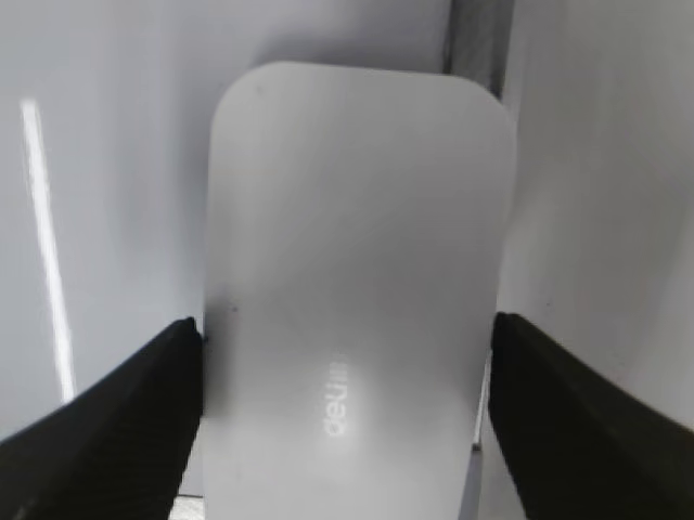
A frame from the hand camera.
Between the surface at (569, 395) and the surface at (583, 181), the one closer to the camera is the surface at (569, 395).
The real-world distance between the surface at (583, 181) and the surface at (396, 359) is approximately 71 mm.
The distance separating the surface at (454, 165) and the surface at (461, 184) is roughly 4 mm.
